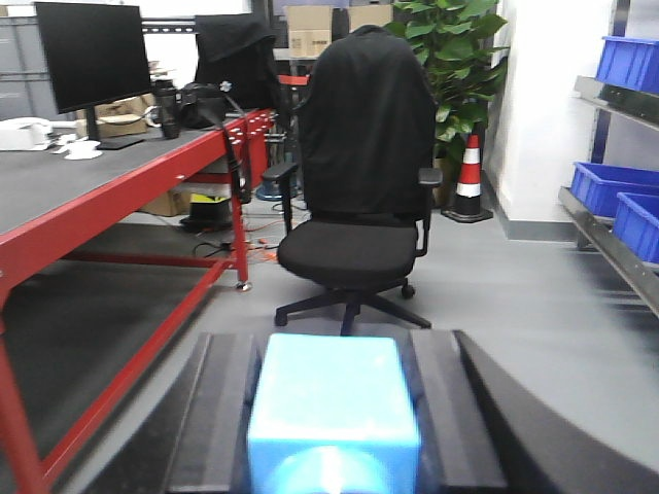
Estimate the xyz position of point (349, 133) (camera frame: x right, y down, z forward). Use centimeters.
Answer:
(8.0, -37.5, 196.6)

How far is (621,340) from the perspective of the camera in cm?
189.8

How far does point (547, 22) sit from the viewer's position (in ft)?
7.871

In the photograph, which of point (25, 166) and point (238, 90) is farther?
point (238, 90)

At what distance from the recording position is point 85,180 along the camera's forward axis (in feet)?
4.567

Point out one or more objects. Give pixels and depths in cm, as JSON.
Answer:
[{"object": "block", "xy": [332, 413], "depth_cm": 8.2}, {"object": "conveyor", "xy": [62, 189], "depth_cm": 131.8}]

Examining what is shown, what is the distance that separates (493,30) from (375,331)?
6.128 feet

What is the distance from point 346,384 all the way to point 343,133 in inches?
75.91

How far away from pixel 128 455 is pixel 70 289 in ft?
8.663

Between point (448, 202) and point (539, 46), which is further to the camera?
point (448, 202)

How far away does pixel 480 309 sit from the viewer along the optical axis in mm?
2141

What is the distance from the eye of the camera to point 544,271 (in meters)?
2.409

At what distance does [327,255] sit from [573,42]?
64.49 inches

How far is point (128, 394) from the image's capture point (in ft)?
5.585

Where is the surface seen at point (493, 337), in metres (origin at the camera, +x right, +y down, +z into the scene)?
(0.628, 0.408, 1.949)

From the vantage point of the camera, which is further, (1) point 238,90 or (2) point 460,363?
(1) point 238,90

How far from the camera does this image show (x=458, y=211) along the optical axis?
3099 millimetres

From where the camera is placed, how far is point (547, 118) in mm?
2548
